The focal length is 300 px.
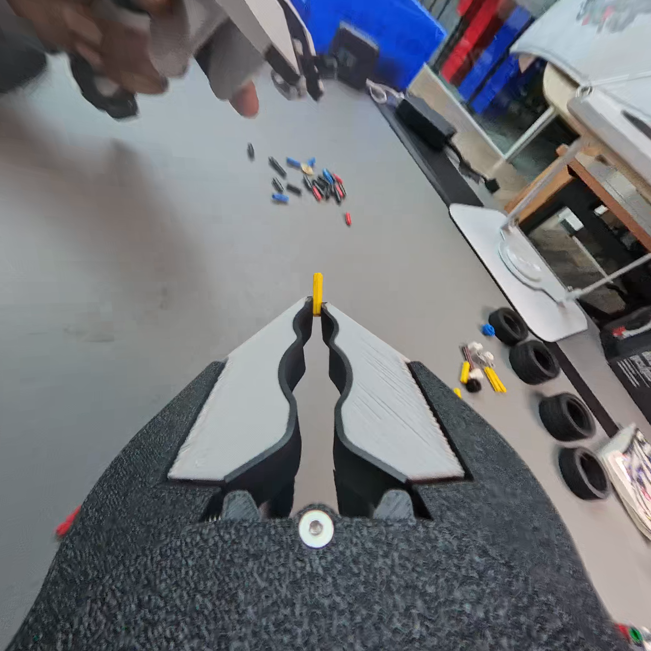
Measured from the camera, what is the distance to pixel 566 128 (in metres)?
3.65

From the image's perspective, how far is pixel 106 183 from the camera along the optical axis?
209 mm

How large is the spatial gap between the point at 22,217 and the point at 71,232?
0.077 ft

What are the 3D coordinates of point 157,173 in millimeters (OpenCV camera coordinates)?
(-130, -116, 234)

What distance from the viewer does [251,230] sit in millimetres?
247

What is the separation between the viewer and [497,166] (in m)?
3.27

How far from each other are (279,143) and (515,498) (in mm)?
367

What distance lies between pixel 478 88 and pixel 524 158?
1.21 metres

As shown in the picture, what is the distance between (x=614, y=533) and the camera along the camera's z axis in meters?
0.25

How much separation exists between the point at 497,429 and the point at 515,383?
0.216 feet

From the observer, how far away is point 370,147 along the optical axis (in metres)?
0.43

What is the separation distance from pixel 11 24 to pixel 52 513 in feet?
0.85

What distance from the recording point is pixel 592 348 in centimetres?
41.7

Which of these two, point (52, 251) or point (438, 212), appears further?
point (438, 212)

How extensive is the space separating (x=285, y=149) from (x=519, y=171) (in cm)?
422.9

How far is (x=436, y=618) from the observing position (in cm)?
4.1

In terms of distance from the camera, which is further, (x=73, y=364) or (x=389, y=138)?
(x=389, y=138)

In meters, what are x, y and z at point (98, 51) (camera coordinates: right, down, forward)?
(-0.124, -0.150, 0.168)

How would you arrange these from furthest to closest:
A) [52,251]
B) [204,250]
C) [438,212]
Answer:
[438,212], [204,250], [52,251]

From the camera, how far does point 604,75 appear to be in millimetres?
312

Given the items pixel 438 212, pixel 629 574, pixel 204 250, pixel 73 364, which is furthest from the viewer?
pixel 438 212

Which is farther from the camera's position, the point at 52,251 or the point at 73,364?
the point at 52,251

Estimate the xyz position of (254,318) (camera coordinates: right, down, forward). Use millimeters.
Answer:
(-48, -5, 206)
